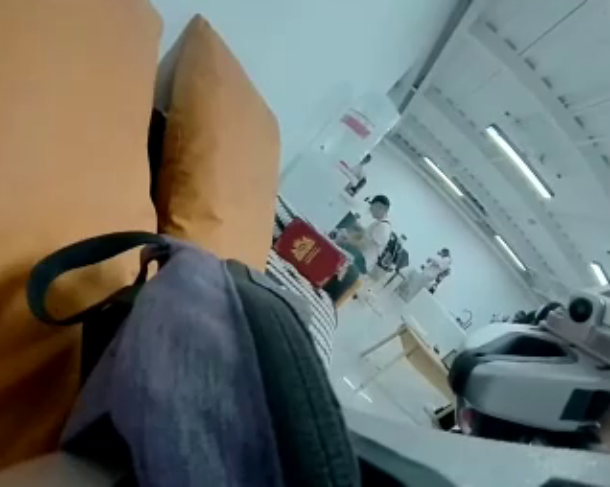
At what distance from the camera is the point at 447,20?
2.243 metres

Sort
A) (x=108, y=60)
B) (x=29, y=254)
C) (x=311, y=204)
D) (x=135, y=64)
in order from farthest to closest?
1. (x=311, y=204)
2. (x=135, y=64)
3. (x=108, y=60)
4. (x=29, y=254)

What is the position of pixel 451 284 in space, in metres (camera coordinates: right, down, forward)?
(2.501, 0.675, 4.688)

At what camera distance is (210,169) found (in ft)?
1.448

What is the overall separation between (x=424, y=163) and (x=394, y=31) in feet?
11.882

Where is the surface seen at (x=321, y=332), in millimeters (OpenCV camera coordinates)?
(57, 297, 939)

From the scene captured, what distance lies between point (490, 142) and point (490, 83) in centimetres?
105.8

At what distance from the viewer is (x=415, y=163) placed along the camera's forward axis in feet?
15.090

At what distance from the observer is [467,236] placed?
15.161 ft

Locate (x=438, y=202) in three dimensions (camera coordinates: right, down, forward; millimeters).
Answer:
(2193, -688, 4612)

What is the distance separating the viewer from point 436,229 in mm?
4640

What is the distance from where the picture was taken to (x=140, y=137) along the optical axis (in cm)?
21.6

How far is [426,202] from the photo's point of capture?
462.3 centimetres

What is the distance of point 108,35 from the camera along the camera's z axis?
0.155 m

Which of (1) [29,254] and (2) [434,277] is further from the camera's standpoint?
(2) [434,277]

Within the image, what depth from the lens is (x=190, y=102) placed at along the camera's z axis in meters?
0.418

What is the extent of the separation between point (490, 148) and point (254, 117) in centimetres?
428.0

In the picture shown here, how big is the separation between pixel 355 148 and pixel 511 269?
4.550 m

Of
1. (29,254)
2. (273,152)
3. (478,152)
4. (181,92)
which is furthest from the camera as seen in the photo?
(478,152)

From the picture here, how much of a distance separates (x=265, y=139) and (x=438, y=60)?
3.330 meters

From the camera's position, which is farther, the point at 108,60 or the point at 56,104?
the point at 108,60

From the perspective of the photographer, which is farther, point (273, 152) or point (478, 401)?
point (273, 152)

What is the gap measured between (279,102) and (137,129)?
81.5 centimetres
